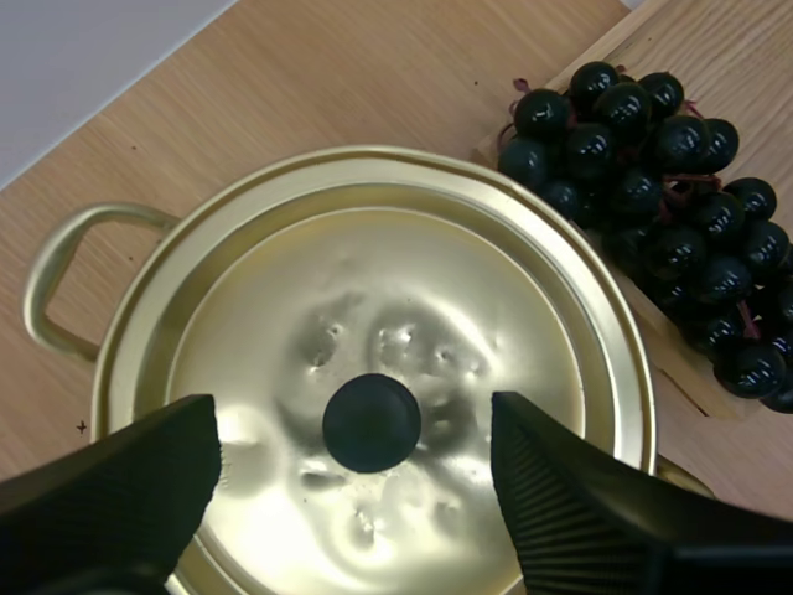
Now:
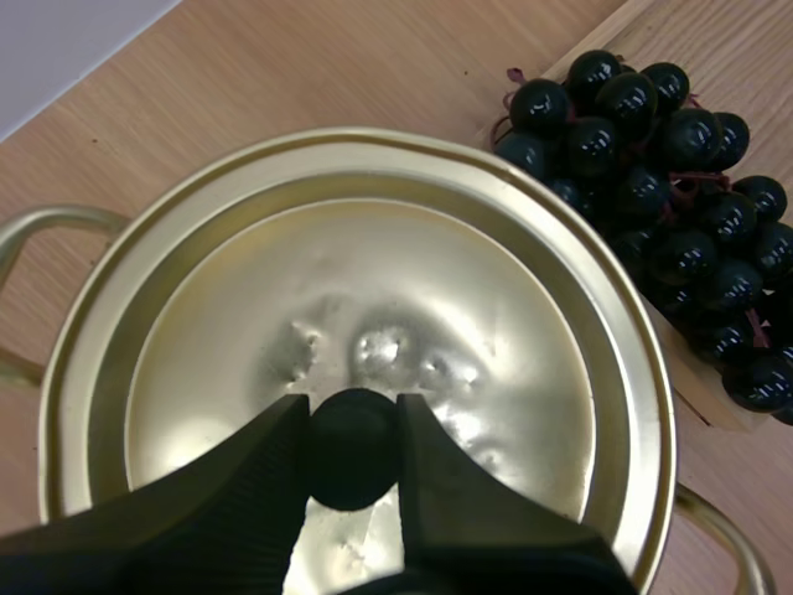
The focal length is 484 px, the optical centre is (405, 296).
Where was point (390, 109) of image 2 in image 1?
[405, 117]
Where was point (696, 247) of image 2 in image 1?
[687, 243]
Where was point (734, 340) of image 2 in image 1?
[725, 331]
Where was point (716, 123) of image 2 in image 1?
[705, 128]
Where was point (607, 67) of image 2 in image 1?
[607, 77]
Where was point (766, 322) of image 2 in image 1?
[758, 316]
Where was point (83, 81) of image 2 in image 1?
[125, 93]
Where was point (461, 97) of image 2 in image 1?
[471, 105]
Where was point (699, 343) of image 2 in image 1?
[693, 335]
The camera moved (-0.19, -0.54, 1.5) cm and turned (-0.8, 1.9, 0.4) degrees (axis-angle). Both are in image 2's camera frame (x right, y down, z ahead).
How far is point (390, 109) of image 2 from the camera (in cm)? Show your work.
In image 1: (405, 117)
Lens distortion: small
Corrected for the turn = (405, 117) rotated by (0.8, -1.9, -0.4) degrees = (388, 109)
Parallax in x = 388 - 390 = -2 px, too small to triangulate
Depth by eye ~ 22.3 cm
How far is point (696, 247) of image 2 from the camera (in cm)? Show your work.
In image 1: (687, 243)
Lens distortion: small
Corrected for the turn = (687, 243) rotated by (0.8, -1.9, -0.4) degrees = (666, 235)
Parallax in x = 666 - 696 = -30 px
Pixels from centre = 666 - 405 = 261 px
Depth = (focal length * move right - pixels from centre * move ahead) / parallax = (484 * (-0.19) - 261 * 1.5) / (-30) = (-91.96 - 391.5) / (-30) = -483.46 / (-30) = 16.1 cm
